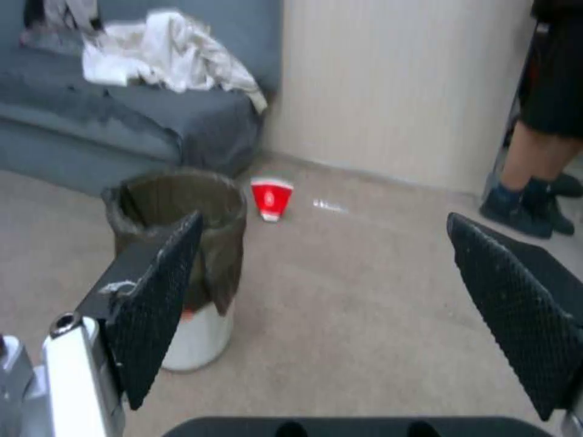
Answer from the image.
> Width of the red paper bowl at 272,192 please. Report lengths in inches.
4.8 in
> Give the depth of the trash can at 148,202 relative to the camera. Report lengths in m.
0.630 m
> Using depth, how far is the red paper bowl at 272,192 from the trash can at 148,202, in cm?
50.2 cm
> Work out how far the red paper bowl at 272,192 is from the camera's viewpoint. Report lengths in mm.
1069 mm
